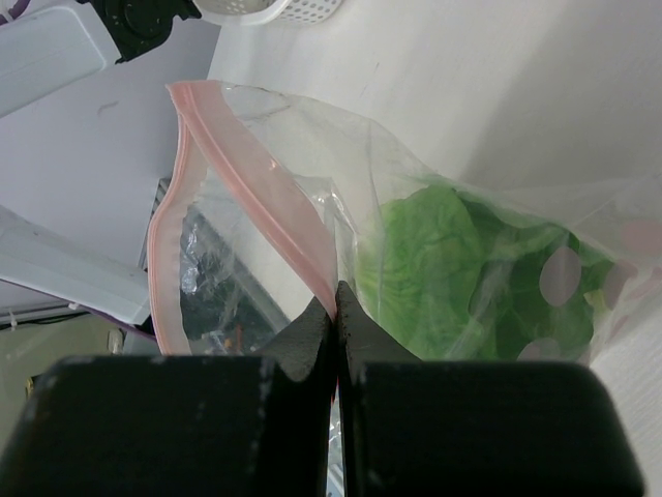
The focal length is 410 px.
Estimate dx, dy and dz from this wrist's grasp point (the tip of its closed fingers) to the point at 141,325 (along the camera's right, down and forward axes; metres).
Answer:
(-0.239, 0.090, 0.335)

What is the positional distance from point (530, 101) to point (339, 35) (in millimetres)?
236

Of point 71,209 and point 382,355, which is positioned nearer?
point 382,355

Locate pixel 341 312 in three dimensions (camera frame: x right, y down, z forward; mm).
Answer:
(2, 20, 112)

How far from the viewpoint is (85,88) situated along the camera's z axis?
0.574 meters

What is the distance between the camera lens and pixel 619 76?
29.1 cm

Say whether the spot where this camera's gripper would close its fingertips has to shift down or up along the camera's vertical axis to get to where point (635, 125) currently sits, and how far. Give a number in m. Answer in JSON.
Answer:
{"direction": "up", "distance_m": 0.098}

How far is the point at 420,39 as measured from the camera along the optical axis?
1.299 feet

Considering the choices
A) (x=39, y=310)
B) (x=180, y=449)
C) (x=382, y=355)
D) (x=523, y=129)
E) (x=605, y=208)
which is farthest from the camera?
(x=39, y=310)

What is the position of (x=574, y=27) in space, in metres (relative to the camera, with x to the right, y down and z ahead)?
(0.186, -0.164, 0.310)

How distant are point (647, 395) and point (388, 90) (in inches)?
13.74

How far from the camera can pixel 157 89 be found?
639mm

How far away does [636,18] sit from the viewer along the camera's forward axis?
28.5 centimetres

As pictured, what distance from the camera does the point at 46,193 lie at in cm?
62.8

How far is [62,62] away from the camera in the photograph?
1.134 feet

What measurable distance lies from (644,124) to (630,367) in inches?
6.92

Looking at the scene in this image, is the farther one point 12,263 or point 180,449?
point 12,263

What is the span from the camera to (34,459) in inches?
1.09

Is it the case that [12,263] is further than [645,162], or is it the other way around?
[12,263]

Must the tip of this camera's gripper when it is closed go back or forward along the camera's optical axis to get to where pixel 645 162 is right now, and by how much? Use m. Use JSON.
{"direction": "forward", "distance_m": 0.133}

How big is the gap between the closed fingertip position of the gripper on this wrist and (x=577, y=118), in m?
0.271

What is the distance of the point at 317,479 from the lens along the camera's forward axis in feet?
0.247

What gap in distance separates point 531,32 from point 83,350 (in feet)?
3.648

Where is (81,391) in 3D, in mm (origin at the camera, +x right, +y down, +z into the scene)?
(-20, 12, 31)

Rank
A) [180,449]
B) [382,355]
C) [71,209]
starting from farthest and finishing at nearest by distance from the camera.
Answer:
[71,209] → [382,355] → [180,449]

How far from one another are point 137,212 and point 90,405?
812mm

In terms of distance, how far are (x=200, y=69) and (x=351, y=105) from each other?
348 millimetres
